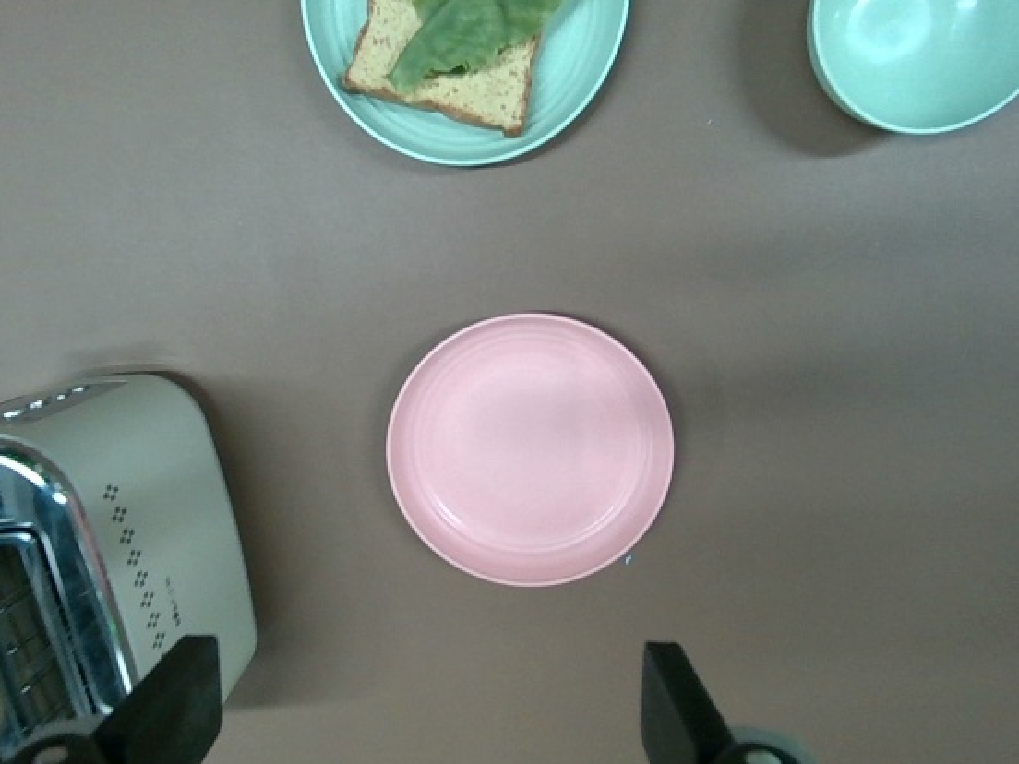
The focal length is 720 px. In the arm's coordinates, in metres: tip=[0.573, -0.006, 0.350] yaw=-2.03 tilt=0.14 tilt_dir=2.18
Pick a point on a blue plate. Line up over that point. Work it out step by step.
Blue plate: at (580, 37)
Spot straight below the gripper: (497, 392)
Gap right in the picture ≈ 0.055 m
Gap up in the picture ≈ 0.228 m
Picture right, in the arm's axes = (cos(yaw), sin(yaw)) = (cos(-2.03), sin(-2.03)) = (-0.443, -0.896)
Picture up, in the arm's axes = (-sin(yaw), cos(yaw)) = (0.896, -0.443)
Move = gap right × picture right + gap up × picture up = 0.055 × (-0.443, -0.896) + 0.228 × (0.896, -0.443) = (0.180, -0.150) m
Goal = tip + move = (0.573, -0.006) + (0.180, -0.150) = (0.753, -0.156) m
Length of the move = √(0.180² + (-0.150)²) = 0.234 m
Lined up before the move (within 0.02 m)? 0.234 ≥ 0.02, so no
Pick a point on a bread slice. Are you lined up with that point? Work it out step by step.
Bread slice: at (491, 96)
Spot straight below the gripper: (497, 392)
Gap right in the picture ≈ 0.000 m
Gap up in the picture ≈ 0.192 m
Picture right, in the arm's axes = (cos(yaw), sin(yaw)) = (cos(-2.03), sin(-2.03)) = (-0.443, -0.896)
Picture up, in the arm's axes = (-sin(yaw), cos(yaw)) = (0.896, -0.443)
Move = gap right × picture right + gap up × picture up = 0.000 × (-0.443, -0.896) + 0.192 × (0.896, -0.443) = (0.172, -0.085) m
Goal = tip + move = (0.573, -0.006) + (0.172, -0.085) = (0.745, -0.091) m
Length of the move = √(0.172² + (-0.085)²) = 0.192 m
Lined up (within 0.02 m)? 0.192 ≥ 0.02, so no
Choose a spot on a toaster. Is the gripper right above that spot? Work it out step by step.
Toaster: at (69, 513)
Spot straight below the gripper: (497, 392)
Gap right in the picture ≈ -0.211 m
Gap up in the picture ≈ -0.029 m
Picture right, in the arm's axes = (cos(yaw), sin(yaw)) = (cos(-2.03), sin(-2.03)) = (-0.443, -0.896)
Picture up, in the arm's axes = (-sin(yaw), cos(yaw)) = (0.896, -0.443)
Move = gap right × picture right + gap up × picture up = -0.211 × (-0.443, -0.896) + (-0.029) × (0.896, -0.443) = (0.067, 0.202) m
Goal = tip + move = (0.573, -0.006) + (0.067, 0.202) = (0.640, 0.196) m
Length of the move = √(0.067² + 0.202²) = 0.213 m
Lined up (within 0.02 m)? 0.213 ≥ 0.02, so no
